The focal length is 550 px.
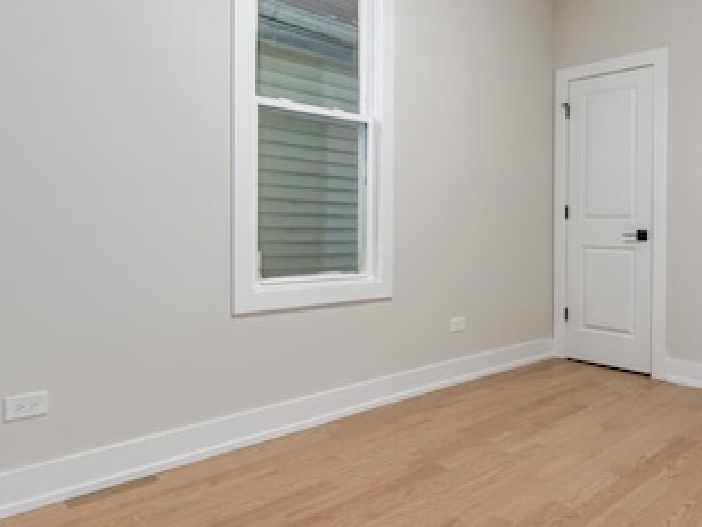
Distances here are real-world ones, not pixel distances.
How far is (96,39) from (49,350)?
3.98ft

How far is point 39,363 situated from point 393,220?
188 centimetres

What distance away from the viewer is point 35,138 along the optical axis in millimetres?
2079

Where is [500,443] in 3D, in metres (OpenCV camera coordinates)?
(0.73, 0.85, 2.62)

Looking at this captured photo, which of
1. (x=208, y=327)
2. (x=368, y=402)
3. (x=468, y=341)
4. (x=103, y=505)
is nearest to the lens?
(x=103, y=505)

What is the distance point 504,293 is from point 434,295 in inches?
29.6

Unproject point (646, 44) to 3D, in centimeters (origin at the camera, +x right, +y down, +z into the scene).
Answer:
(212, -156, 368)

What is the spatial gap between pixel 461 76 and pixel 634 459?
2.47m

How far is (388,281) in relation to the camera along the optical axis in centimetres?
322

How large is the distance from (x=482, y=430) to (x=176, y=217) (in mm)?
1813

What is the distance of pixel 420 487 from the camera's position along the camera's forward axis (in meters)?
2.21

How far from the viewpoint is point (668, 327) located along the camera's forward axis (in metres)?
3.65

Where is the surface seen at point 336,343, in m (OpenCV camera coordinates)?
(-0.06, 0.42, 3.01)

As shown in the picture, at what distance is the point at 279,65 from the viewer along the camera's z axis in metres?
2.82

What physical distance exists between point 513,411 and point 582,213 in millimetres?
1859

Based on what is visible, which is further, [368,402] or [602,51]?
[602,51]

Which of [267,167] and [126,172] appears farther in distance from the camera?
[267,167]

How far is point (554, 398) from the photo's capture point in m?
3.30

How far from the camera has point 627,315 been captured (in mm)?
3884

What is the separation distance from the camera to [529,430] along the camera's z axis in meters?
2.79

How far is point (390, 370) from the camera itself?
10.7 ft

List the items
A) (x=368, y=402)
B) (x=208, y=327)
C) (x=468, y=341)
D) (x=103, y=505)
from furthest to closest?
(x=468, y=341) > (x=368, y=402) > (x=208, y=327) > (x=103, y=505)
